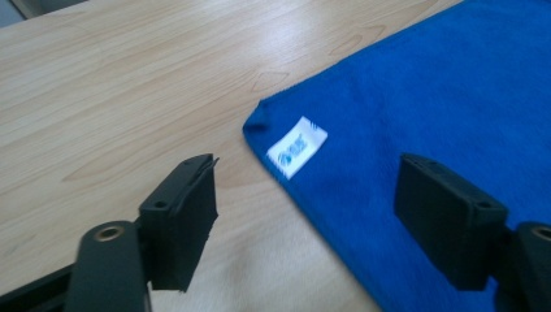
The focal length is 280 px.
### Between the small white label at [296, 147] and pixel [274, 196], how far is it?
1.3 inches

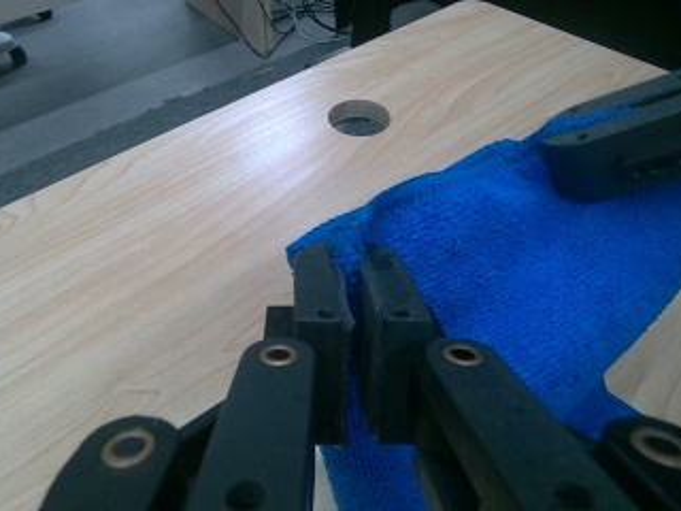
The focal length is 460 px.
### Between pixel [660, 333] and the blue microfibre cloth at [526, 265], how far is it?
7.3 inches

